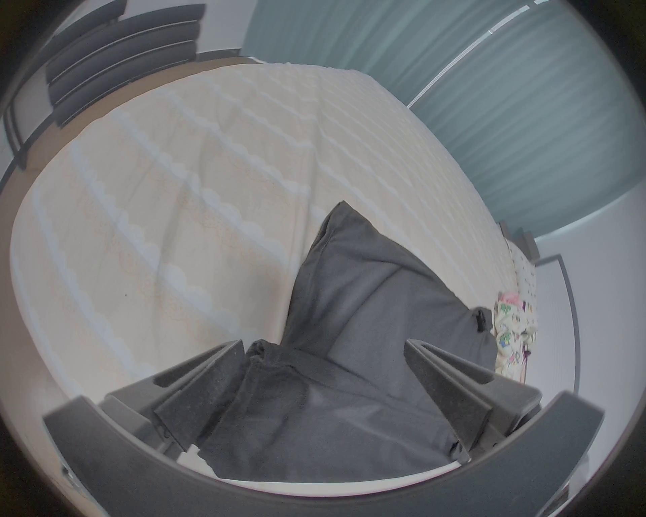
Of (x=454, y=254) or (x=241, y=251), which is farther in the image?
(x=454, y=254)

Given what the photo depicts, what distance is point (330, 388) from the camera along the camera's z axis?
0.455ft

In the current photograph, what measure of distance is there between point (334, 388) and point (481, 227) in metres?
0.888

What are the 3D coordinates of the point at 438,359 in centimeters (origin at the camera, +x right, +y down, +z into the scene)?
(5.3, 4.6, 6.4)

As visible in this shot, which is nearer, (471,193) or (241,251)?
(241,251)

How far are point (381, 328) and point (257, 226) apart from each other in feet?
0.578

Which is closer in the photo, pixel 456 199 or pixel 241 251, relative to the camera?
pixel 241 251

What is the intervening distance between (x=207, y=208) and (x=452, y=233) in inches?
20.19

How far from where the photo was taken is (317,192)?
21.3 centimetres

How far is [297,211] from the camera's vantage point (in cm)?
19.0

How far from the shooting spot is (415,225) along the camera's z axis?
298 millimetres

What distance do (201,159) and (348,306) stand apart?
0.756ft

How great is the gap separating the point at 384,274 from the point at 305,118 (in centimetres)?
29.5

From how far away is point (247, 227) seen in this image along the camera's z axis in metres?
0.161

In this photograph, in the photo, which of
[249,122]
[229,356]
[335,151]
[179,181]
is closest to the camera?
[229,356]

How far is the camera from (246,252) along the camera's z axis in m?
0.153

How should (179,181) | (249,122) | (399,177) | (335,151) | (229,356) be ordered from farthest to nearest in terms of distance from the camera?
1. (399,177)
2. (335,151)
3. (249,122)
4. (179,181)
5. (229,356)

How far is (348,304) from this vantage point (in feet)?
0.575

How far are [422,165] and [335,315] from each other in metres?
0.519

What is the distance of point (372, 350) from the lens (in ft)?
0.578

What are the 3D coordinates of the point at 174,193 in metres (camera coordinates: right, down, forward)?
(-0.146, -0.064, 0.134)

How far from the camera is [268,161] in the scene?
0.198 m

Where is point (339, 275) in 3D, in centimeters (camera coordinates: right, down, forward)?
(1.8, 1.8, 18.2)
